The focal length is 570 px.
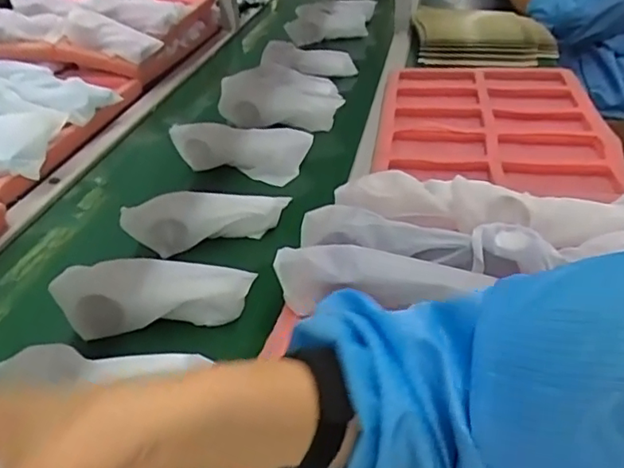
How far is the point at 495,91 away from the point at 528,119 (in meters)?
0.123

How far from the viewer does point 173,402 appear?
0.903 ft

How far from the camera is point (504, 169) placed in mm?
769

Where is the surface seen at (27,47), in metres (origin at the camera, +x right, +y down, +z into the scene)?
(-0.533, -0.350, 1.066)

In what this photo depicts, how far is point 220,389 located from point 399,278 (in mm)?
258

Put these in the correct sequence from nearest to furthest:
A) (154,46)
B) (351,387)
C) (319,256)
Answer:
(351,387), (319,256), (154,46)

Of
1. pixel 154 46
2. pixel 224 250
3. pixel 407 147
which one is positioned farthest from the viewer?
pixel 154 46

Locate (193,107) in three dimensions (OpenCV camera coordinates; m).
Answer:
(-0.254, -0.271, 1.213)

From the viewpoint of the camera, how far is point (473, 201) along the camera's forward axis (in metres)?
0.614

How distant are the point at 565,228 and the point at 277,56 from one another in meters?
0.650

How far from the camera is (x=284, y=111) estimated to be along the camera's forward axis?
0.914 meters

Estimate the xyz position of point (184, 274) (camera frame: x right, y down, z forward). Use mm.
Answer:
(-126, 41, 563)

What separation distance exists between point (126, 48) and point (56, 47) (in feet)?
0.444

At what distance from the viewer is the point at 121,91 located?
1.061m

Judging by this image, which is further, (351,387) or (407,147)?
(407,147)

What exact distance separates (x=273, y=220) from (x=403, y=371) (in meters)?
0.388

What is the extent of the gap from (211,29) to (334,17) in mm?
285

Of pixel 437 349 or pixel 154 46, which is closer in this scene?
pixel 437 349

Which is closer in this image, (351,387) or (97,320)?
(351,387)

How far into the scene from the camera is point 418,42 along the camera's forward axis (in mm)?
1212

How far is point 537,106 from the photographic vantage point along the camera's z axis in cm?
92.5

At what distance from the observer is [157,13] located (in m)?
1.114

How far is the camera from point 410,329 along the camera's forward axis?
13.61 inches
